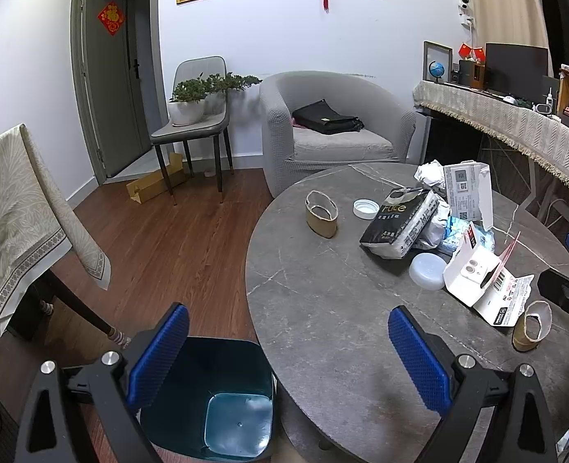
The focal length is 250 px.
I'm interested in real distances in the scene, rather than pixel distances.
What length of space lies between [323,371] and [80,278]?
125.8 cm

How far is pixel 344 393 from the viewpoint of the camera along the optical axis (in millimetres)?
130

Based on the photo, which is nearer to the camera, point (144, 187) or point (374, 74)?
point (374, 74)

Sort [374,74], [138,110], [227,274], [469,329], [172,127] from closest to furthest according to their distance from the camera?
[469,329], [227,274], [172,127], [374,74], [138,110]

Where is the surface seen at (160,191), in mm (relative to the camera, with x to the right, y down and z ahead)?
(-817, -263, 1507)

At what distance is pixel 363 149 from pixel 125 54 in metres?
2.491

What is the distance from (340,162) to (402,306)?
1.035 m

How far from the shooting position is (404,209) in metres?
0.208

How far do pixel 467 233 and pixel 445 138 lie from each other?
4.915 ft

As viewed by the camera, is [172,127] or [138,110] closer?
[172,127]

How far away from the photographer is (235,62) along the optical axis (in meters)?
1.308

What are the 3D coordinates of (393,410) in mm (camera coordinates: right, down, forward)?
(67, 110, 116)

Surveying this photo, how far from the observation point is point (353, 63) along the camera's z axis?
1303 mm

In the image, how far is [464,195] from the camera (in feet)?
0.815

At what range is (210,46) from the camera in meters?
1.236

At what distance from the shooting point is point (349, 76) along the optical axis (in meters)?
1.291

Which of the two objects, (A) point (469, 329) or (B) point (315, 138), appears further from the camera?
(B) point (315, 138)

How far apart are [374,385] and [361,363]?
19mm

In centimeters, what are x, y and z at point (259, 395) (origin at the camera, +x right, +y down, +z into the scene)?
(-6.5, 42.2, 55.1)

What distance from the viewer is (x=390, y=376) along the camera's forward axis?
5.32 inches

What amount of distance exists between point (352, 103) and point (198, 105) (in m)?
0.851

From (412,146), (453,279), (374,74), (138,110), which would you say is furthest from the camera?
(138,110)

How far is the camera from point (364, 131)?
1.206 meters
